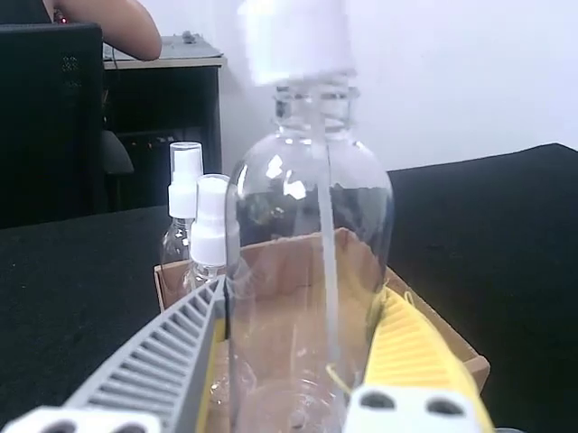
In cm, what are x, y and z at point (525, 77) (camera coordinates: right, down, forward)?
(43.9, -23.9, 73.1)

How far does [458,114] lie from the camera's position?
2.817 feet

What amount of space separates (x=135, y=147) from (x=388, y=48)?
92.6 centimetres

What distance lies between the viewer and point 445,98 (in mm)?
877

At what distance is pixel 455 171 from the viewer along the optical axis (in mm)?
628

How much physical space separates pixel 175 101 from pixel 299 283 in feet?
5.016

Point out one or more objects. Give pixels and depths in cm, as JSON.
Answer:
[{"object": "box", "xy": [459, 346], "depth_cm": 23.7}]

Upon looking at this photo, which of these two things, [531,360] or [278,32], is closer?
[278,32]

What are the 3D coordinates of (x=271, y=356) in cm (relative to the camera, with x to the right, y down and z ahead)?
(-0.2, 3.9, 10.9)

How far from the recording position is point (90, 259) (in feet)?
1.332

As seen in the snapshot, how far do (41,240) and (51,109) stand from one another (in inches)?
11.40

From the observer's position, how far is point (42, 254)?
410mm

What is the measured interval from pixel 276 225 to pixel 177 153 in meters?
0.147

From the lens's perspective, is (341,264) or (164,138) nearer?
(341,264)

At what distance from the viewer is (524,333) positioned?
0.330m

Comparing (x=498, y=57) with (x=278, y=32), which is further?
(x=498, y=57)

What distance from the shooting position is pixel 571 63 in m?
0.668

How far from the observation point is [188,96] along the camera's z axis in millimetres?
1536
